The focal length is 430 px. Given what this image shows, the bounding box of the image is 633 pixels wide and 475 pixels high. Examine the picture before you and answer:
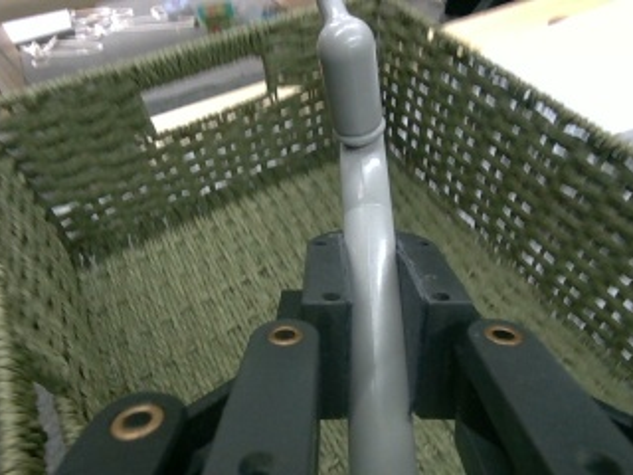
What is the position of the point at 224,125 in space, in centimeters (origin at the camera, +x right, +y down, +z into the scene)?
(-6.2, -7.6, 29.5)

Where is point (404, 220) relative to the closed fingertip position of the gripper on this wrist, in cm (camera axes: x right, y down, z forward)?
(5.0, -2.0, 19.6)

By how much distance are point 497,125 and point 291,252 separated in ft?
0.49

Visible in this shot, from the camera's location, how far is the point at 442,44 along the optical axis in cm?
25.3

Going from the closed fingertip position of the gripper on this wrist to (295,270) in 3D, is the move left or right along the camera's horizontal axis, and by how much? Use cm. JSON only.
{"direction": "left", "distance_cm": 2.7}

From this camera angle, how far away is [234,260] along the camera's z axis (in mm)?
290

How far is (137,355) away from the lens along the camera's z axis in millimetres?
251

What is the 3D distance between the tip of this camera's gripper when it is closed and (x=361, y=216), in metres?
0.01

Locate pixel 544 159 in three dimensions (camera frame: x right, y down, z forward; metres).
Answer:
(0.120, -0.041, 0.220)

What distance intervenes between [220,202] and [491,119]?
0.637ft

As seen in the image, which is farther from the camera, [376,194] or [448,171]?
[448,171]

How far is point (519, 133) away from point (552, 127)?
2.1 centimetres

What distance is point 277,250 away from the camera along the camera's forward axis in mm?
293

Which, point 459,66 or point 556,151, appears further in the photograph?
point 459,66

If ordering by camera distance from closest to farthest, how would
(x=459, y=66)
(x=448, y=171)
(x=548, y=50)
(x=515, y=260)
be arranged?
(x=459, y=66), (x=515, y=260), (x=448, y=171), (x=548, y=50)

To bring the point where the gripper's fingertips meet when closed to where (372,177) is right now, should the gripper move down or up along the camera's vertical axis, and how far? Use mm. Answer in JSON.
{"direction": "up", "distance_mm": 25}

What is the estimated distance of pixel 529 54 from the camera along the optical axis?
1.526 ft

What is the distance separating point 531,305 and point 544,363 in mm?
223

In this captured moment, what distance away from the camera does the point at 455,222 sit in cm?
30.5

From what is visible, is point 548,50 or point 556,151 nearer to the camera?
point 556,151

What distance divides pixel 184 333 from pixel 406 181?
0.20 meters

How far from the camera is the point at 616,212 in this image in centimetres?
19.6

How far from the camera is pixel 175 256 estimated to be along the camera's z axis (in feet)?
0.96

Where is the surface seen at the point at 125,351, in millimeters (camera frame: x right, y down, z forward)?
(-111, 66, 253)

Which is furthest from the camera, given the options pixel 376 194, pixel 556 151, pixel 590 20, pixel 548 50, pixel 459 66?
pixel 590 20

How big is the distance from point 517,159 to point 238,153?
0.19m

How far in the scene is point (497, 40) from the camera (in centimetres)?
51.7
